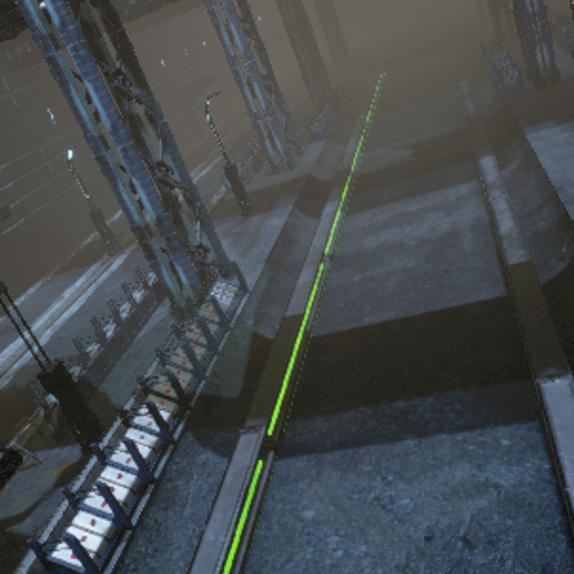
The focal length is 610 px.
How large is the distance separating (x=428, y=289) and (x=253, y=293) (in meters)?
5.83

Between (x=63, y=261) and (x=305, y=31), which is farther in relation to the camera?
(x=305, y=31)

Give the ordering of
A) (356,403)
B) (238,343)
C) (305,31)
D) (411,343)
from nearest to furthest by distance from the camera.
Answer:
(356,403) → (411,343) → (238,343) → (305,31)

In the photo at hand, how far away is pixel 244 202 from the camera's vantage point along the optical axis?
28014 mm

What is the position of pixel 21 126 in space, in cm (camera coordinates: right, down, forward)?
(-1486, -904, 3365)

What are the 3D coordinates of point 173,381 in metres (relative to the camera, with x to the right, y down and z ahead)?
(-2.78, 2.27, 14.97)

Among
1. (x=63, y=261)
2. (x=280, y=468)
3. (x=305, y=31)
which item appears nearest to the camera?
(x=280, y=468)

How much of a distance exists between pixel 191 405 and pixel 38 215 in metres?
22.0

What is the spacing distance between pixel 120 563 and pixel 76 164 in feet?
99.2

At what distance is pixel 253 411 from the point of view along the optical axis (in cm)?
1499

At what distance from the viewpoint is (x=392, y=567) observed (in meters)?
10.7

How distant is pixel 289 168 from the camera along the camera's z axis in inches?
1290

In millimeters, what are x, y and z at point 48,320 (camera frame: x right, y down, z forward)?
(-10090, 1354, 25723)

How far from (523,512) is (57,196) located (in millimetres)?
31186

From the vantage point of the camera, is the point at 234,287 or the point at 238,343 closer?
the point at 238,343

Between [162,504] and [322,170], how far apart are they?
2274cm

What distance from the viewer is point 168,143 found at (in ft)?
66.1

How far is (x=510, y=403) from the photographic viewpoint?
13.0 metres

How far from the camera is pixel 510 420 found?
41.4 feet

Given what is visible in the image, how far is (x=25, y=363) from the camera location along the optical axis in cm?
2234

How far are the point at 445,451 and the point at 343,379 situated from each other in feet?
13.3

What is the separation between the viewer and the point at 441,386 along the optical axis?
565 inches

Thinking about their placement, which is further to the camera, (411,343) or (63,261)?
(63,261)
